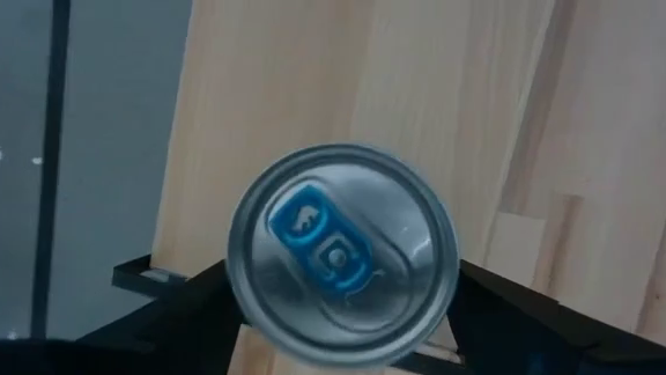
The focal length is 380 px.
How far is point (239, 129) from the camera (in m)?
0.22
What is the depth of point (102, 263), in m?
1.35
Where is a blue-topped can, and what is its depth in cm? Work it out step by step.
Position in the image: (343, 248)
Edges: (228, 255), (458, 255)
Size in pixels = 458 − 228 = 230 px
Actual size ≈ 5.3 cm
Distance = focal length × actual size / size in pixels = 380 × 5.3 / 230 = 8.8 cm
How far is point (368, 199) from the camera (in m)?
0.09
